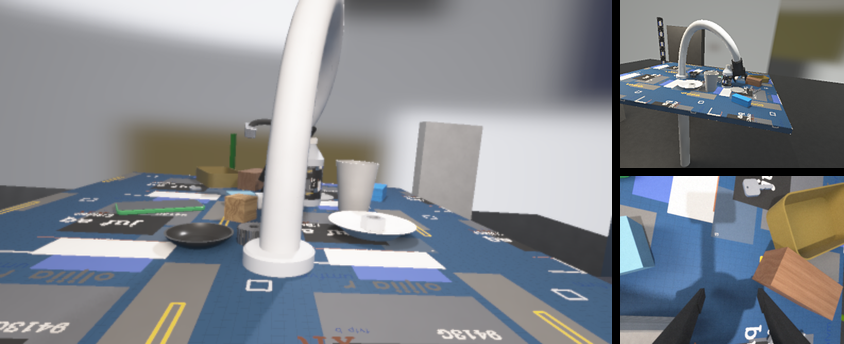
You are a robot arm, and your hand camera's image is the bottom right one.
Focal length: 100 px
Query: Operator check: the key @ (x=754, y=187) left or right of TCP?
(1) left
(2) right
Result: 2
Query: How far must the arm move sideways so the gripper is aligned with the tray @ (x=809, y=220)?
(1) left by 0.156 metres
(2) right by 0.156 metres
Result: 2
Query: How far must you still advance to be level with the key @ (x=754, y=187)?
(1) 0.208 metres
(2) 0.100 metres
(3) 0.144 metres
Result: 2
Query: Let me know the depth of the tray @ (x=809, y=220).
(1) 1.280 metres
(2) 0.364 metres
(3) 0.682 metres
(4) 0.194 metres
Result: 4
